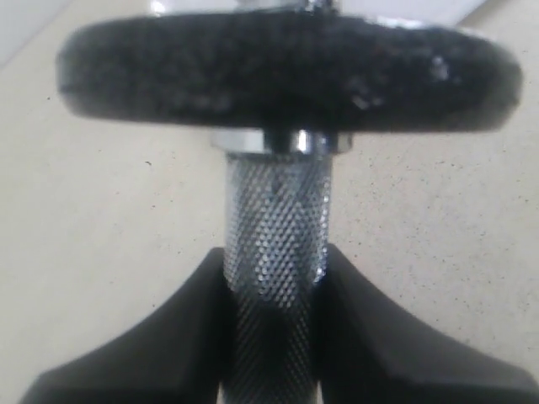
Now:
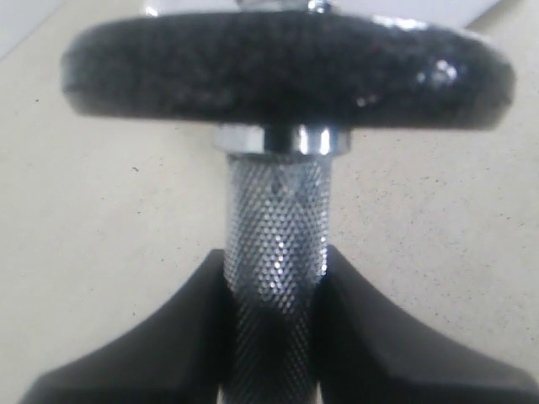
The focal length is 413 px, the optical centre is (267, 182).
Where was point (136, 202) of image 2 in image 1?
[150, 196]
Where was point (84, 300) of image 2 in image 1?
[103, 294]
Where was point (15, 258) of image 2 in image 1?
[34, 255]
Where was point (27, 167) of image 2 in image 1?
[41, 165]
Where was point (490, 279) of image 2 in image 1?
[510, 262]
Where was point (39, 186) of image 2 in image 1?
[54, 183]
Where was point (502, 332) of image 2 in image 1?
[523, 314]
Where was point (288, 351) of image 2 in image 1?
moved
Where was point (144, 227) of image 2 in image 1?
[159, 221]
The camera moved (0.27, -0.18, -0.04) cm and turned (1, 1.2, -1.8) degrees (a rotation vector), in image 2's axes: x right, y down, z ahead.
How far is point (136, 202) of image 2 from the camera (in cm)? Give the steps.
In image 1: (150, 196)
Lens distortion: small
Without the rotation = (150, 196) rotated by (-1, -1.2, 1.8) degrees = (140, 199)
Shift in x = 140 − 136 = 4 px, too small to triangulate
Depth ≈ 27.0 cm
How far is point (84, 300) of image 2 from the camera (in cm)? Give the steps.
In image 1: (103, 294)
Lens distortion: small
Without the rotation = (103, 294) rotated by (-1, -1.2, 1.8) degrees = (88, 297)
Shift in x = 88 − 84 = 4 px, too small to triangulate
Depth ≈ 24.4 cm
